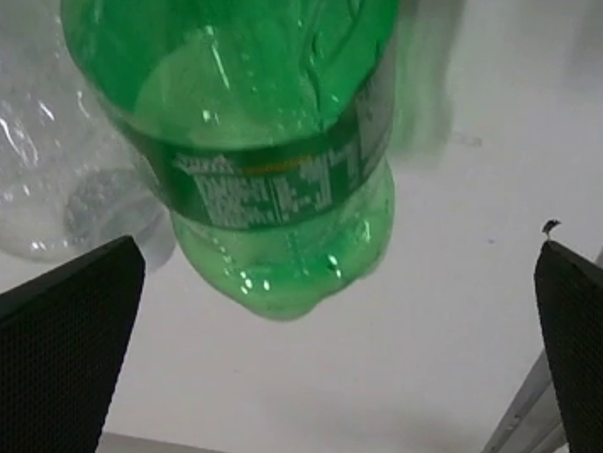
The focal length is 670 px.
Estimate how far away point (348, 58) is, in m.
0.110
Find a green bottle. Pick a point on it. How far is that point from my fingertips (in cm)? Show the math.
Where the fingertips would meet: pixel (337, 255), depth ≈ 14.9 cm
Green bottle: pixel (232, 0), depth ≈ 10.5 cm
Forward = object depth - fingertip depth = 10.5 - 14.9 = -4.4 cm
Right of the fingertips ≈ -1.5 cm
Down from the fingertips ≈ -4.5 cm
Total distance = sqrt(forward^2 + right^2 + down^2) = sqrt((-4.4)^2 + (-1.5)^2 + (-4.5)^2) = 6.5 cm
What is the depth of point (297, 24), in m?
0.106
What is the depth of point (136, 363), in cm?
52.3
